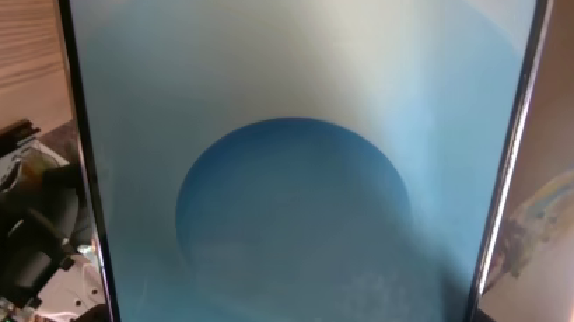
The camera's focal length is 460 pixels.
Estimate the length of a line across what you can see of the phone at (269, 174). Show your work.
Physical span ≈ 6.9 cm
Edges: (86, 174), (508, 174)
Span in pixels = 508 - 86 = 422 px
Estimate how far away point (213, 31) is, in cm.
6.6
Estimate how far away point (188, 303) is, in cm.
8.5
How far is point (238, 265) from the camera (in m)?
0.082
